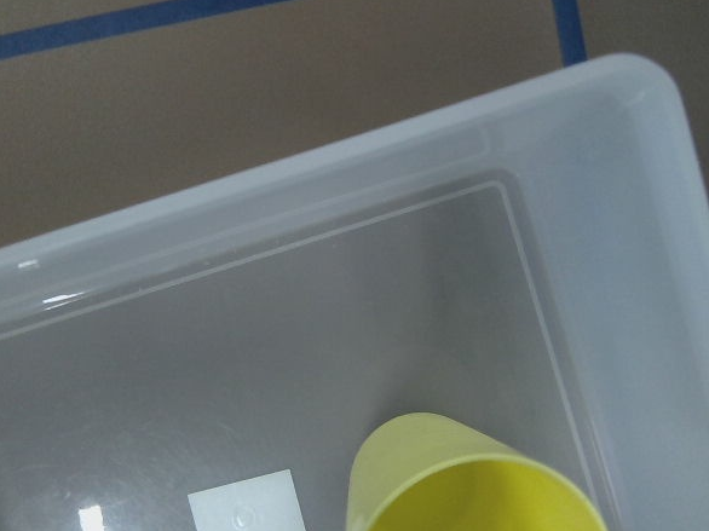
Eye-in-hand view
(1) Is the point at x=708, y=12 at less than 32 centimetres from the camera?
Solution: Yep.
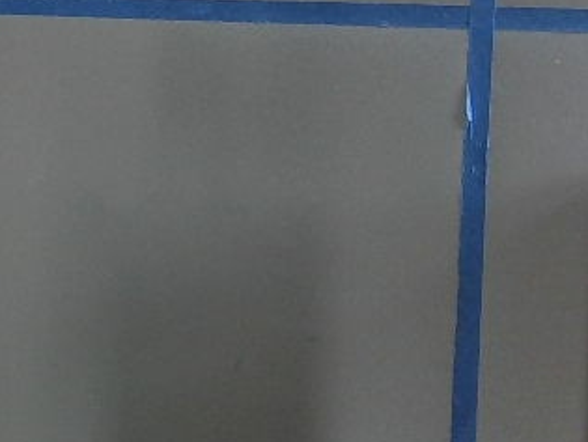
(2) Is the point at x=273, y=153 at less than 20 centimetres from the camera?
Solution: Nope.
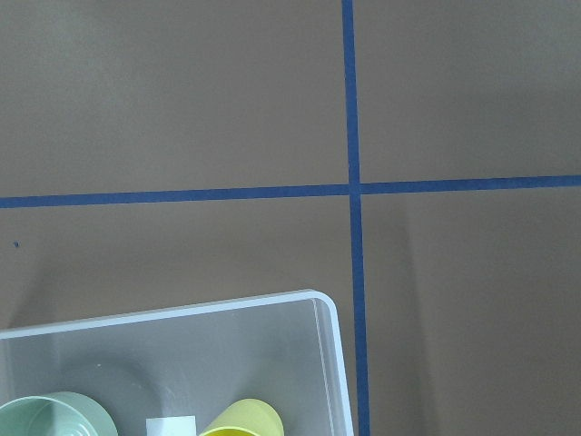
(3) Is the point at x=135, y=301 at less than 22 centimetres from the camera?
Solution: Nope.
